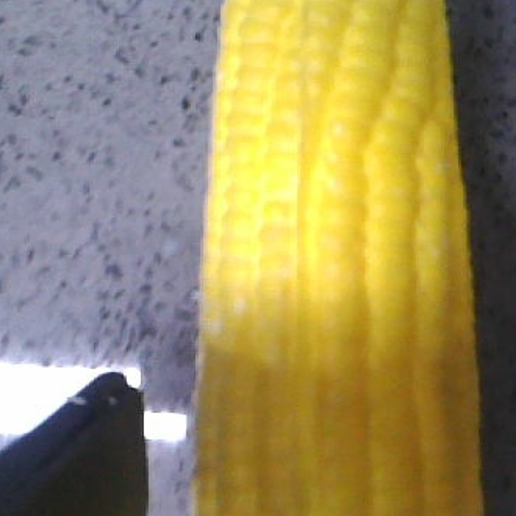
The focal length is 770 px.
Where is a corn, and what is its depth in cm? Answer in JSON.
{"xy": [338, 496], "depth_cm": 11.2}
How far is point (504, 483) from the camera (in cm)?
16.5
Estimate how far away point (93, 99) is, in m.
0.166
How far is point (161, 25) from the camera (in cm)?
16.6
